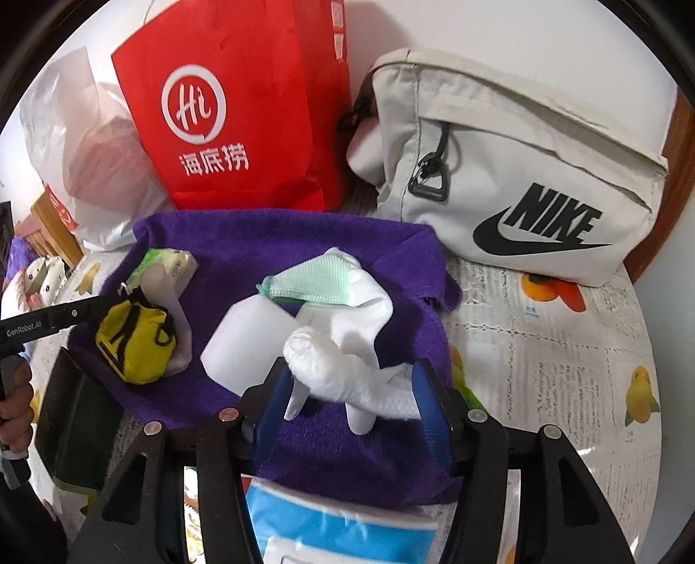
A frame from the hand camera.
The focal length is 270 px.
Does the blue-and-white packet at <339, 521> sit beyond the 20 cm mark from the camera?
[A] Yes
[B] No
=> [B] No
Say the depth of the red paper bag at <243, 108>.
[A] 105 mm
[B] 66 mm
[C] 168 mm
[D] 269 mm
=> [C] 168 mm
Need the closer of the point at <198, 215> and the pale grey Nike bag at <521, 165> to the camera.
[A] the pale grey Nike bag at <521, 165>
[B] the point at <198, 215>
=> [A] the pale grey Nike bag at <521, 165>
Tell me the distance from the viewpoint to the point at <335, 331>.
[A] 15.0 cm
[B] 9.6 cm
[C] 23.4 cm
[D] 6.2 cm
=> [A] 15.0 cm
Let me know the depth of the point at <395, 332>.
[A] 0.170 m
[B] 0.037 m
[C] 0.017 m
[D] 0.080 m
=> [A] 0.170 m
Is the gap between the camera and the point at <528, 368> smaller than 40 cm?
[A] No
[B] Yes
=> [B] Yes
